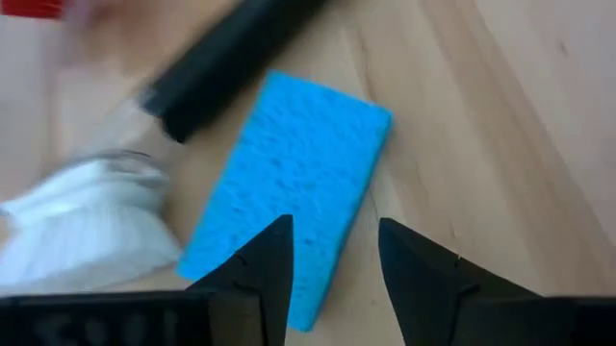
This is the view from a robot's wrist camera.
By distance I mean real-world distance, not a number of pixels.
The direct distance between the spot at (567,312) and the spot at (213,166) works out to 14.7 centimeters.
Seen from the camera, the spot at (528,233) lies at a depth of 13.0 centimeters.
From where the picture was taken, the spot at (341,196) is about 13.1 centimeters away.
The spot at (122,46) appears at a camera distance of 18.9 centimeters.
The spot at (339,72) is farther from the camera than the spot at (567,312) by 12.4 centimeters.
